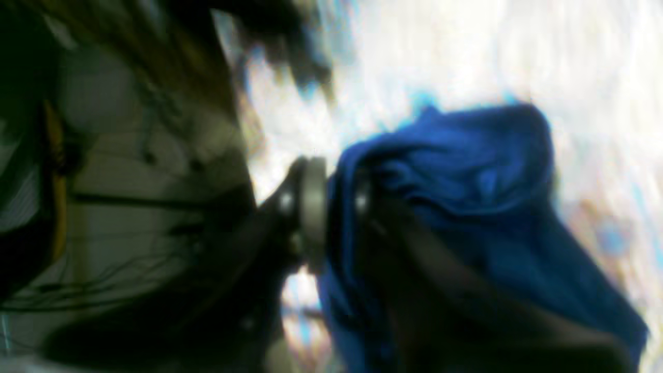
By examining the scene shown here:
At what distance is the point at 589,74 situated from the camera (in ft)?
0.610

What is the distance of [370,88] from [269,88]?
11.1 cm

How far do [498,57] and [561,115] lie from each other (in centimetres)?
6.0

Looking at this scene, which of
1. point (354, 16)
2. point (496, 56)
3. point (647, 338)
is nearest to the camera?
point (647, 338)

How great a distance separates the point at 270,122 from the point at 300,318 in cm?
19.2

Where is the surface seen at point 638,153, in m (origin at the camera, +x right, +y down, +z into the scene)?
(0.190, -0.021, 0.172)

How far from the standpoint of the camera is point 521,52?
0.668 ft

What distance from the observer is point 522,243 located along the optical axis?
172mm

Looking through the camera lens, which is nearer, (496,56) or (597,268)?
(597,268)

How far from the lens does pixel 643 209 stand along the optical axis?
168 millimetres

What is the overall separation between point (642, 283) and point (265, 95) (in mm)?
325

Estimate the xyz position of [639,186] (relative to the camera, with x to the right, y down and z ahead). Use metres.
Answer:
(0.188, 0.000, 0.170)

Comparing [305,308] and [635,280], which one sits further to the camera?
[305,308]

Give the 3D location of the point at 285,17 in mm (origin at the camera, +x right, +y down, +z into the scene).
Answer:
(-48, -177, 296)

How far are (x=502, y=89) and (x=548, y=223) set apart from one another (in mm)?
100

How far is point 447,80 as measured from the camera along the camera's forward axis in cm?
22.4

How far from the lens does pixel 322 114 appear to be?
0.268 meters

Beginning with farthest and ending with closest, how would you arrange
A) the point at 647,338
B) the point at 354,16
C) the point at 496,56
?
the point at 354,16, the point at 496,56, the point at 647,338

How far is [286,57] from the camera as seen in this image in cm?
29.1

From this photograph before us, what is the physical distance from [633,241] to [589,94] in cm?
9.6

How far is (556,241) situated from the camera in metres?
0.170

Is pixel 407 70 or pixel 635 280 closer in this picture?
pixel 635 280

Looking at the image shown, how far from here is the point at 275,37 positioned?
0.982 feet
